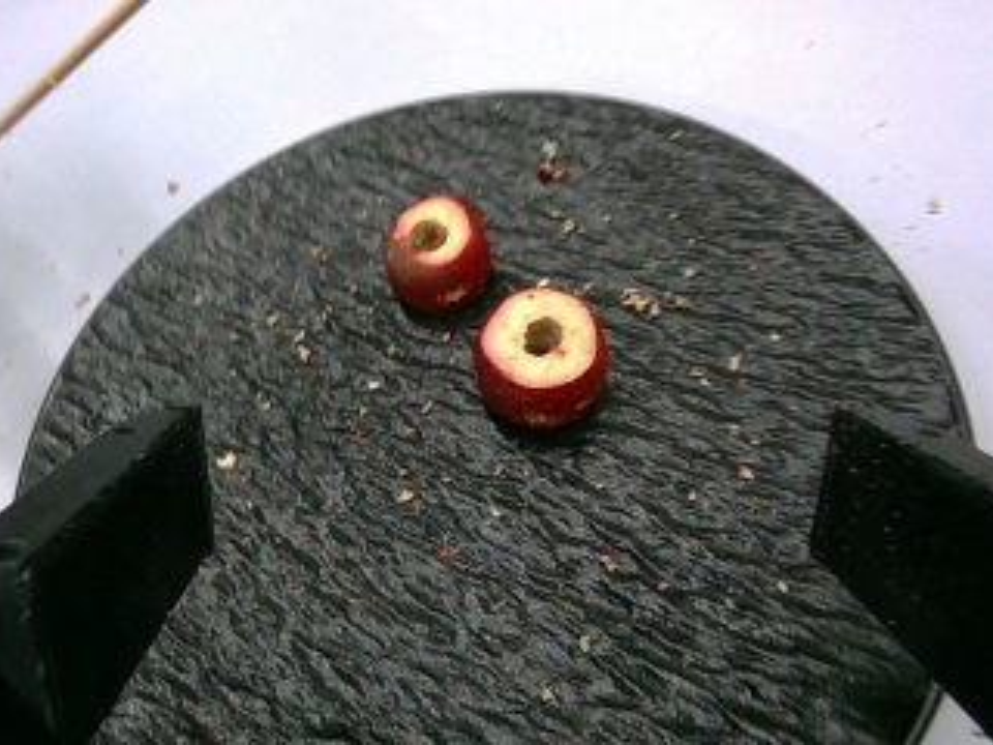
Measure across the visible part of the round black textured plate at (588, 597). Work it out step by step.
Real span ~ 20.6 cm
Opposite edges: (41, 419), (960, 419)
Span in pixels = 960 - 41 = 919 px
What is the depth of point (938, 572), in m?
0.073
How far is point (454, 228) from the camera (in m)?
0.174
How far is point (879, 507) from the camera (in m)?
0.081
